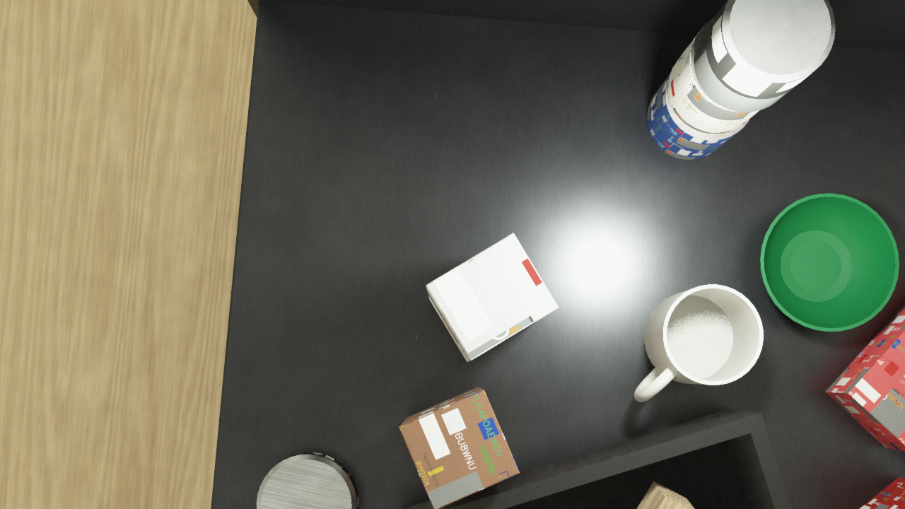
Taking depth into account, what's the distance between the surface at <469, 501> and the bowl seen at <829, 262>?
around 39.1 cm
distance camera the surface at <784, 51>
around 87.6 cm
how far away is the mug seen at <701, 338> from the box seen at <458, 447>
around 30.1 cm
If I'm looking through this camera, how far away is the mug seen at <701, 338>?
around 118.6 cm
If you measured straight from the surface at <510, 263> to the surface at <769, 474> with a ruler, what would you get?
around 27.4 cm
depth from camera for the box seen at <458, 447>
around 98.5 cm
